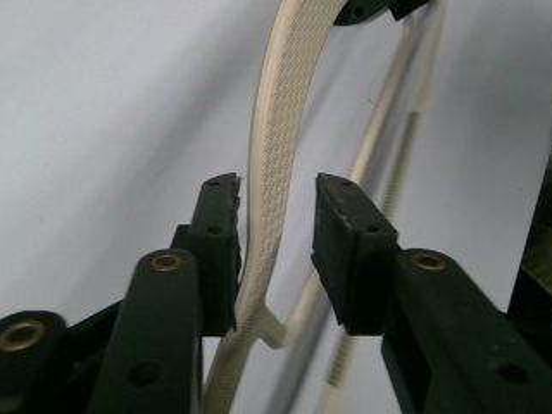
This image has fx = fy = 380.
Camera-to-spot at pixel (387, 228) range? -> 3.1 inches
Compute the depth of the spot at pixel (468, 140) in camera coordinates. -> 9.7 inches
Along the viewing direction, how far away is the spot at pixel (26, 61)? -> 7.3 inches
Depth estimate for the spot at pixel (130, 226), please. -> 6.8 inches
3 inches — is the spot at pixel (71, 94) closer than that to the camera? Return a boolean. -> false
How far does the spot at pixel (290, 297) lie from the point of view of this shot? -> 7.2 inches
